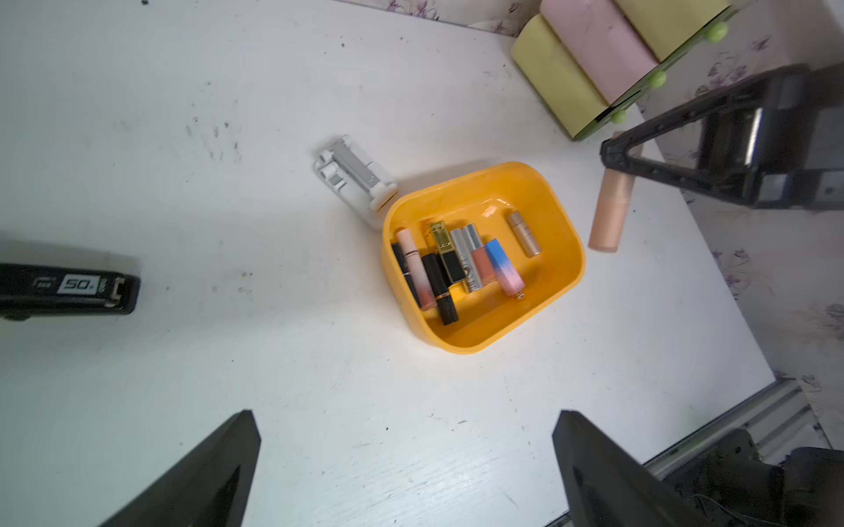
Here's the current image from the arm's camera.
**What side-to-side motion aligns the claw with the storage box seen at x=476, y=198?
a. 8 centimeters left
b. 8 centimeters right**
b.

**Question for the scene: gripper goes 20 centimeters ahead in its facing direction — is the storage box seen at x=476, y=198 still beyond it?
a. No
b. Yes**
b.

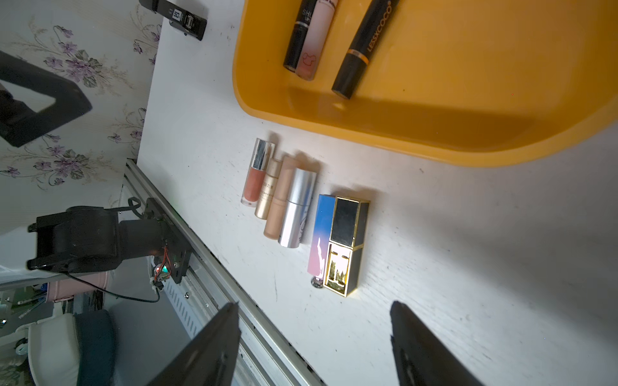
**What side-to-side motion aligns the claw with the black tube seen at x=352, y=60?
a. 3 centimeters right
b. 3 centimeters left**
a.

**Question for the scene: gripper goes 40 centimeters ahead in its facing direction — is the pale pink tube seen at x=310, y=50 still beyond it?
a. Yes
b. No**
b.

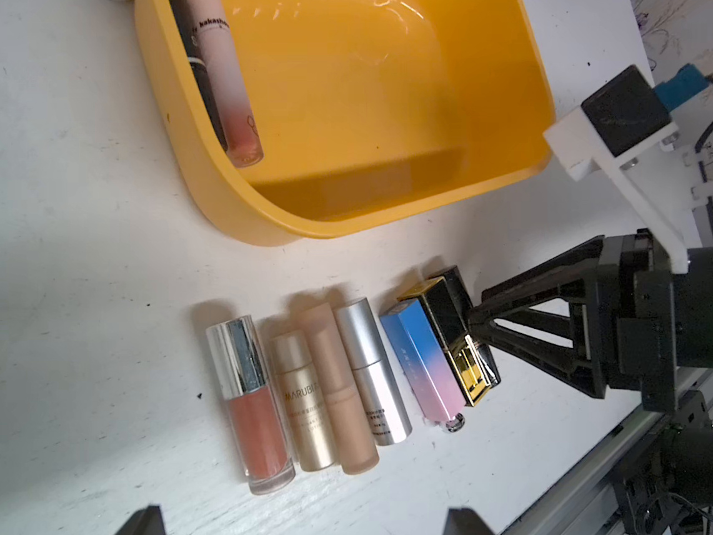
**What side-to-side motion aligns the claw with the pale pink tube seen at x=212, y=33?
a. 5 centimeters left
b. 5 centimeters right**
a.

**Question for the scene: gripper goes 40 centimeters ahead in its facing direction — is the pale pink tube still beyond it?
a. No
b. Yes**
a.

